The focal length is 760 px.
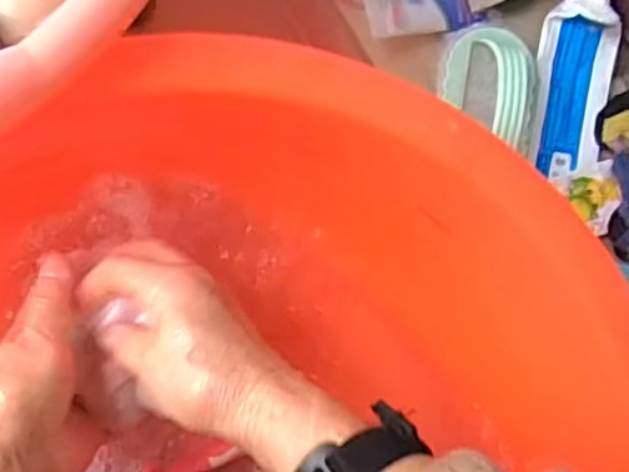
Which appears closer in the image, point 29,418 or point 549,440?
point 29,418

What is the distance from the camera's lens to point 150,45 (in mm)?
371

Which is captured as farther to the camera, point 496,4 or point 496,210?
point 496,4

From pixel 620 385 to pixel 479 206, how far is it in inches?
4.92

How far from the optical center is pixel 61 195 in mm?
446

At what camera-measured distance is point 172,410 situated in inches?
13.79

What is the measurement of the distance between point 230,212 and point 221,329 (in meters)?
0.149

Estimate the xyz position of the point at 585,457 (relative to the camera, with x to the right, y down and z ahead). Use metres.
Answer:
(0.155, 0.131, 0.453)

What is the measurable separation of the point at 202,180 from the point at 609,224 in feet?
0.849

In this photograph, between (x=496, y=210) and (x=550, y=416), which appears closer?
(x=496, y=210)

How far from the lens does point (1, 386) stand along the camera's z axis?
0.346m

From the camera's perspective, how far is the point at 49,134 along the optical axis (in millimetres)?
376

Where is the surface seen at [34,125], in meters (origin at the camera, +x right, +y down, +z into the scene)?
(-0.136, -0.052, 0.360)

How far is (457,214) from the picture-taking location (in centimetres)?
44.5

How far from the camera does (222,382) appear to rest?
33.9cm

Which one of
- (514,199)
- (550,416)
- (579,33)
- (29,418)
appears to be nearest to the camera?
(29,418)

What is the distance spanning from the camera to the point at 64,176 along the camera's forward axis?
431mm

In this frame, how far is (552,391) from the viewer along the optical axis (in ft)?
1.520

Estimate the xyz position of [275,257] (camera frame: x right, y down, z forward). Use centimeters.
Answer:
(-2.8, 1.6, 50.8)

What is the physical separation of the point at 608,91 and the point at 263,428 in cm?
33.9

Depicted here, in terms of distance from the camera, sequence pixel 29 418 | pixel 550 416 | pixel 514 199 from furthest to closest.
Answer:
pixel 550 416
pixel 514 199
pixel 29 418

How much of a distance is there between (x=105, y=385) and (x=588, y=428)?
277 millimetres

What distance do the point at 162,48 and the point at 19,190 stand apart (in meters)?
0.118
